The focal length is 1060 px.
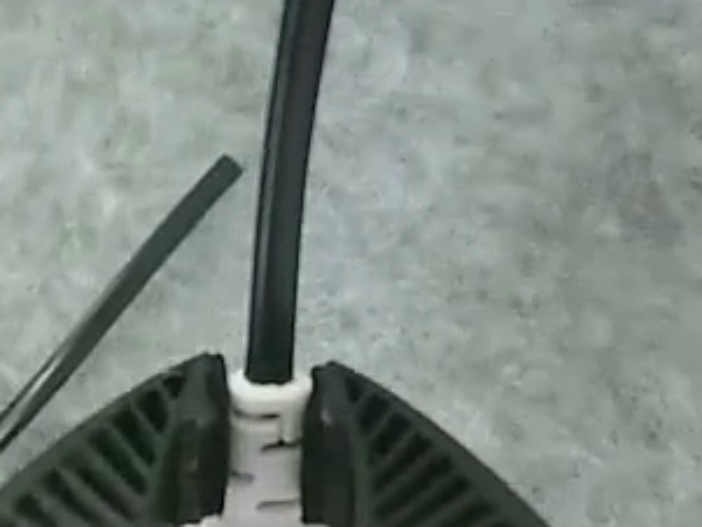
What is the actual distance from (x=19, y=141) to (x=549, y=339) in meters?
0.12

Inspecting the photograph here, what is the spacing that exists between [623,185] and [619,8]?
0.124 feet

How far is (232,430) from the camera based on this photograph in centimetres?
13.1

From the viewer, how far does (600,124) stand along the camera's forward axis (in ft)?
0.73

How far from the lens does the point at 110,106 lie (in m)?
0.23

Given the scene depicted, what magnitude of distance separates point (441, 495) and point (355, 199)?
123mm

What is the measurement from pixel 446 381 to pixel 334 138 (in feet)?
0.18

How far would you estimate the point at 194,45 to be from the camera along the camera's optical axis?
227 millimetres

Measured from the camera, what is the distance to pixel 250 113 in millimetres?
226

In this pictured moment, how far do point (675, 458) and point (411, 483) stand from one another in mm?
127

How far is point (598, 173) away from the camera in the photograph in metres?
0.22

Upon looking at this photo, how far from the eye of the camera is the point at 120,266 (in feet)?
0.74

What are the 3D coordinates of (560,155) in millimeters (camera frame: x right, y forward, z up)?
(44, 224, 23)

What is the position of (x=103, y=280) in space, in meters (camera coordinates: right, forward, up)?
(-0.053, 0.226, -0.004)

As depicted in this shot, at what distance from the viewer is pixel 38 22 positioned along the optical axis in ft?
0.75

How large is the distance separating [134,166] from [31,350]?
0.04 m

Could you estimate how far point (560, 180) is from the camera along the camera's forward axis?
0.22 m

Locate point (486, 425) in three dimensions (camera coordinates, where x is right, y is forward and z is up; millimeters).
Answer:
(28, 222, -33)
